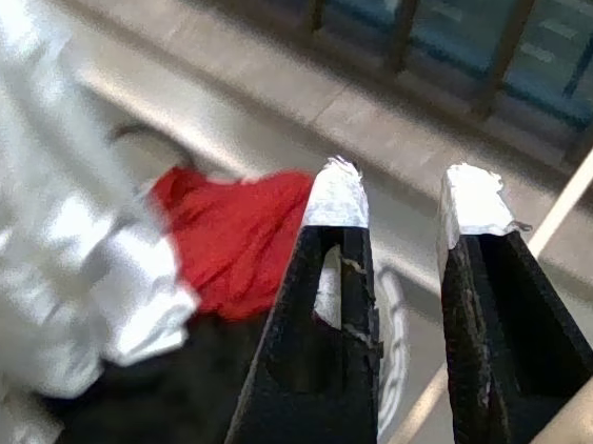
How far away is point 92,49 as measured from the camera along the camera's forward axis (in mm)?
1168

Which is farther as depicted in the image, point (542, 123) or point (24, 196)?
point (542, 123)

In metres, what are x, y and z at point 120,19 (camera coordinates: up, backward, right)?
(0.295, -1.014, -0.254)

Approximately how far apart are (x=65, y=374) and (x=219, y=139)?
0.598 meters

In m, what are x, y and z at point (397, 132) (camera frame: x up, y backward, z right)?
(0.119, -0.899, 0.135)

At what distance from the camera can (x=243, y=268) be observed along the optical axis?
0.666 m

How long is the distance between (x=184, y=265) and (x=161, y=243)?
6.8 centimetres

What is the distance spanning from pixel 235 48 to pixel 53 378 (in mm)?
567

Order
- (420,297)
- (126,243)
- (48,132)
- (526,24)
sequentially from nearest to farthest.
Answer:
(48,132) → (126,243) → (526,24) → (420,297)

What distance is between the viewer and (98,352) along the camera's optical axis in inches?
24.93

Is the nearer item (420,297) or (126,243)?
(126,243)

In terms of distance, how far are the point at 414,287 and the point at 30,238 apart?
688 millimetres

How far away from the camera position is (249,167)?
1.103m

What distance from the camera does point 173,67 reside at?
1.005m

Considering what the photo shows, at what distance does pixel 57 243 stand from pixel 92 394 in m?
0.242

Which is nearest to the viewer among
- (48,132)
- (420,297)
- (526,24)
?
(48,132)

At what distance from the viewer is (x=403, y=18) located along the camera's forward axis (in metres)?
0.826

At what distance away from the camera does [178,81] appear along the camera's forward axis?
1.070 m

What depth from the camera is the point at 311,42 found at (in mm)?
932

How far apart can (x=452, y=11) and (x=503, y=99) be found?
0.416 ft

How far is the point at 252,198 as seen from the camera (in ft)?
2.319

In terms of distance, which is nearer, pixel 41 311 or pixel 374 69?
pixel 41 311

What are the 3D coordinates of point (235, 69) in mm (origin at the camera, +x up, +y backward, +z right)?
(211, -958, -83)
